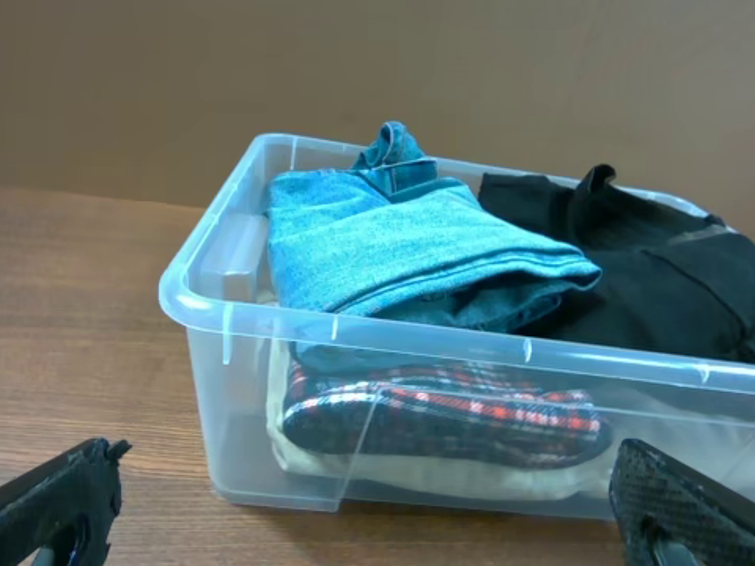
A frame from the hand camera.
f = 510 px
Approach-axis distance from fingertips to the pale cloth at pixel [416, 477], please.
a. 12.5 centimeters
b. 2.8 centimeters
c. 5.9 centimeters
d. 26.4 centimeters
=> a
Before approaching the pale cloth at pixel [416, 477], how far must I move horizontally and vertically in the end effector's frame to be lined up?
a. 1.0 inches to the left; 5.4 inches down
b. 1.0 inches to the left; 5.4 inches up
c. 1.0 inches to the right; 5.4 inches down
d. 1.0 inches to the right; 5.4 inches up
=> c
